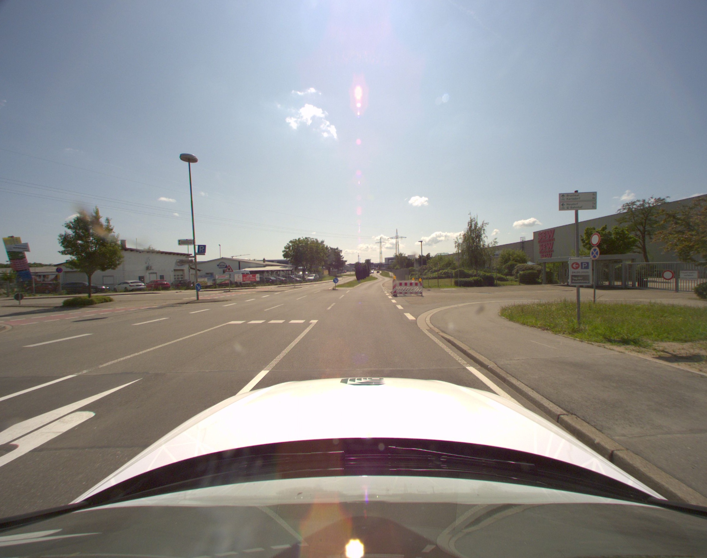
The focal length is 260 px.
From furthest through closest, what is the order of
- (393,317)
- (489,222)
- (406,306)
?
1. (489,222)
2. (406,306)
3. (393,317)

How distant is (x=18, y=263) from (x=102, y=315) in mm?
38388

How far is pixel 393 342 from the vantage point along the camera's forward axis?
6372 mm

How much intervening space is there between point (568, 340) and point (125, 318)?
15.5 metres

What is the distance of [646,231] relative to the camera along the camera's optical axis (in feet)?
145

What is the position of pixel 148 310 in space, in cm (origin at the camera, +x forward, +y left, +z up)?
(1483, 1175, -183)

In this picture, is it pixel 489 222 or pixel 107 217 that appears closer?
pixel 107 217

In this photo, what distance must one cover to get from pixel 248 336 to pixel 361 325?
3.29 m

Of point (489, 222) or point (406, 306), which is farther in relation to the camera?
point (489, 222)

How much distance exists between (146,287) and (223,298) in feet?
57.2

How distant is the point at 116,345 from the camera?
6171 mm

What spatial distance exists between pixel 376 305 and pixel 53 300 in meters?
31.4

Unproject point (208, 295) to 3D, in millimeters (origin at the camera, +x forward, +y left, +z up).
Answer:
(24641, 13973, -1625)

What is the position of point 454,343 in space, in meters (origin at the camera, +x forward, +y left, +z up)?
(5.86, -2.13, -1.44)

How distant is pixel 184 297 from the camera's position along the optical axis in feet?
75.0

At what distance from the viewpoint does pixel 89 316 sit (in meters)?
13.6

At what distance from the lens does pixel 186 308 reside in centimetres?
1481

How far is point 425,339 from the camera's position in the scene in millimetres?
6377

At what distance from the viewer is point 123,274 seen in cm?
3645

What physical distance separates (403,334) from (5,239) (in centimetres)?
5446

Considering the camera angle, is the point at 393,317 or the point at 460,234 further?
the point at 460,234

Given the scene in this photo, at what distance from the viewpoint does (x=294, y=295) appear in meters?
21.7

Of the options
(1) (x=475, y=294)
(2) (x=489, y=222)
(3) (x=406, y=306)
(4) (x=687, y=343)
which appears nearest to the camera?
(4) (x=687, y=343)
